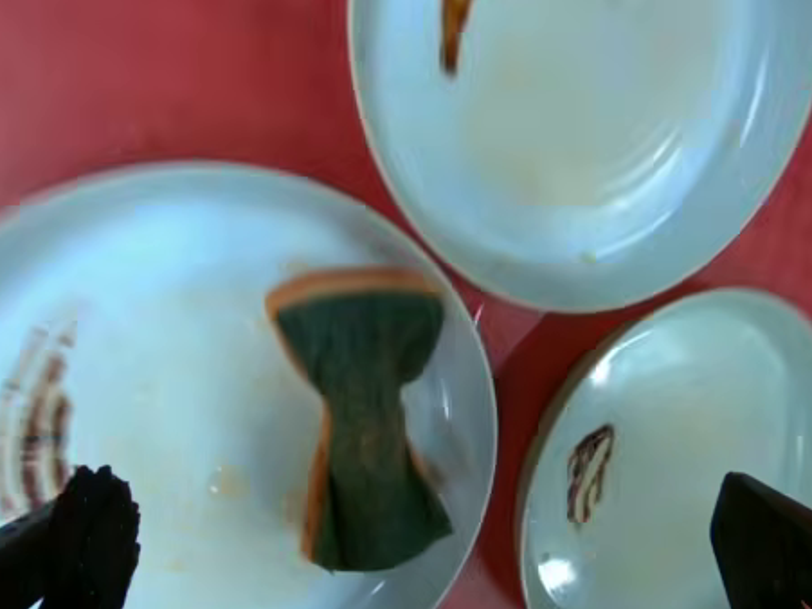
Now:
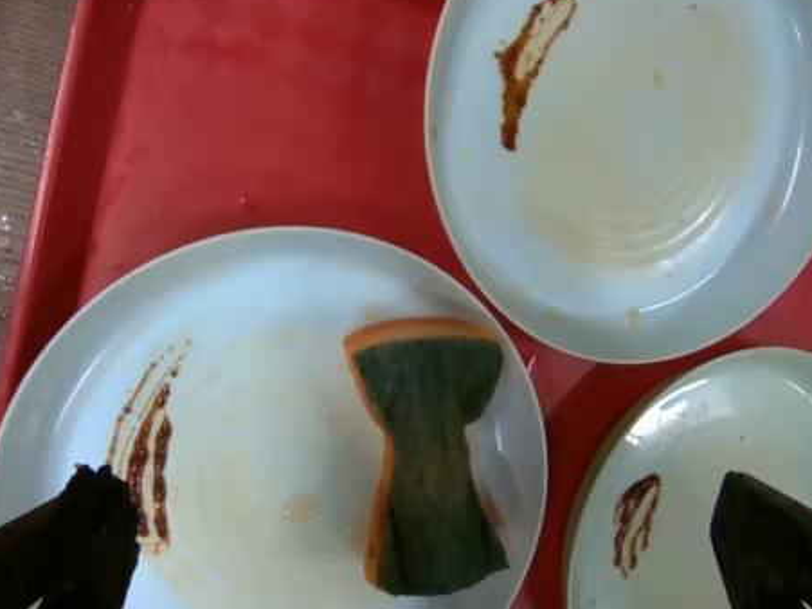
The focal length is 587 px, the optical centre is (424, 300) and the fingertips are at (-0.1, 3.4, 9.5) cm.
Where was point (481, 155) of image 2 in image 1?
[418, 83]
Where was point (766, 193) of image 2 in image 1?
[724, 128]
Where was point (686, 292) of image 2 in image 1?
[642, 234]
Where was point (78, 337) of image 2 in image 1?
out of view
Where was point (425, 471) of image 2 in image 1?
[361, 438]
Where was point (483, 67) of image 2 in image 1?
out of view
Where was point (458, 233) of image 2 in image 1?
[394, 172]
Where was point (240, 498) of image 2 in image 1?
[157, 477]
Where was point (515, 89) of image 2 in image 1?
[455, 1]
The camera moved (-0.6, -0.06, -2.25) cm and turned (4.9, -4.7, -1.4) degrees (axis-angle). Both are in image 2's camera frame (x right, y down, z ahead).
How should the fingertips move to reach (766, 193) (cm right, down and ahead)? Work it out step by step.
In image 1: (724, 128)
Lens distortion: small
Corrected for the turn = (724, 128) rotated by (-4.9, 4.7, 1.4) degrees = (784, 183)
Parallax in x = 784 - 766 = 18 px
Pixels from centre = 784 - 424 = 360 px
Depth = (focal length · move right - pixels from centre · move ahead) / parallax = (587 · (-0.6) - 360 · (-2.25)) / 18 = (-352.2 - (-810)) / 18 = 457.8 / 18 = 25.4 cm
Right of the camera ≈ 15.0 cm
Down from the camera ≈ -4.7 cm
From the fingertips = (right, down, depth) - fingertips = (15.0, -4.7, 25.4) - (-0.1, 3.4, 9.5) = (15.1, -8.1, 15.9) cm
Would the fingertips close on that exact spot? no
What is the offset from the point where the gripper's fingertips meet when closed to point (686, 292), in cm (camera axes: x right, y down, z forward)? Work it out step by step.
In image 1: (642, 234)
Lens distortion: small, but there's too little parallax to triangulate reliably
Depth ≈ 24.7 cm
Right of the camera = (x - centre x) · depth / focal length = (686 - 424) · 24.7 / 587 = 11.0 cm
Down from the camera = (y - centre y) · depth / focal length = (292 - 300) · 24.7 / 587 = -0.3 cm
From the fingertips = (right, down, depth) - fingertips = (11.0, -0.3, 24.7) - (-0.1, 3.4, 9.5) = (11.1, -3.7, 15.2) cm
Would the fingertips close on that exact spot? no
